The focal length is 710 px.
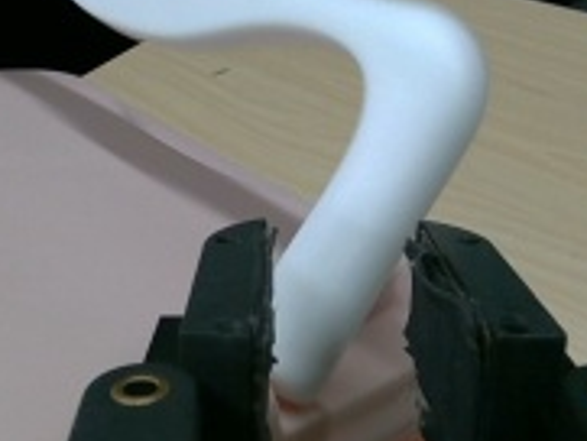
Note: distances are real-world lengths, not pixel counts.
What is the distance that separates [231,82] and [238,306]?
505mm

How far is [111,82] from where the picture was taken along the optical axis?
23.54 inches

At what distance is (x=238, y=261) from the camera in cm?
9.1

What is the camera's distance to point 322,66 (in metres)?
0.56

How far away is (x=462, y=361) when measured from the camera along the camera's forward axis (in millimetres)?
80

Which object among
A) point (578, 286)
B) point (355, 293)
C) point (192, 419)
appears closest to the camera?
point (192, 419)

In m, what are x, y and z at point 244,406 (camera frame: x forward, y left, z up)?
(0.074, 0.005, -0.020)

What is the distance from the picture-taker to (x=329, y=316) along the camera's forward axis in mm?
112

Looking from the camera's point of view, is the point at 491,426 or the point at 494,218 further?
the point at 494,218

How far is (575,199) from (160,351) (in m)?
0.37

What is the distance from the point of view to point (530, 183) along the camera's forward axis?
42.6cm

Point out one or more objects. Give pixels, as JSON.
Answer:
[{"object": "white handle", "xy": [374, 189]}]

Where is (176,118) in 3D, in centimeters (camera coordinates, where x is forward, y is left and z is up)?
(54.2, 9.0, 7.9)

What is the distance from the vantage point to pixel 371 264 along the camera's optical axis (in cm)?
11.4

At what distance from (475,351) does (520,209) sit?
0.35m

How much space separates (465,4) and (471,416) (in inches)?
22.68

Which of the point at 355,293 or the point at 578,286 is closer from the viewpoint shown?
the point at 355,293

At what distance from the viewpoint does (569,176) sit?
426mm
